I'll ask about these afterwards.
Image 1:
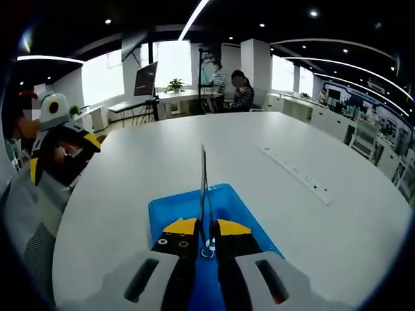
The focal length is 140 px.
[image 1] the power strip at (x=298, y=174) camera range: 29.3 cm
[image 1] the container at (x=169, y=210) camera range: 18.1 cm
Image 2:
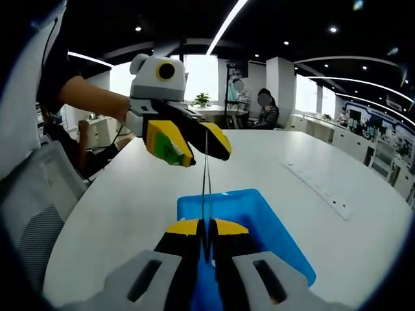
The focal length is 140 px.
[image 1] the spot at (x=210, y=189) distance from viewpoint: 19.7 cm
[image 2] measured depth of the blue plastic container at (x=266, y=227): 15.9 cm
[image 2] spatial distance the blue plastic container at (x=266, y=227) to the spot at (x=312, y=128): 317.6 cm
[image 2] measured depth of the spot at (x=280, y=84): 327.6 cm
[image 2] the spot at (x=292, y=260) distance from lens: 9.6 cm
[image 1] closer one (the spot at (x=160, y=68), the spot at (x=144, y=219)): the spot at (x=144, y=219)
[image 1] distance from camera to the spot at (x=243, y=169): 32.1 cm
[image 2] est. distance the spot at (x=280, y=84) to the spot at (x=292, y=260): 447.6 cm
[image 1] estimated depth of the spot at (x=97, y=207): 20.1 cm
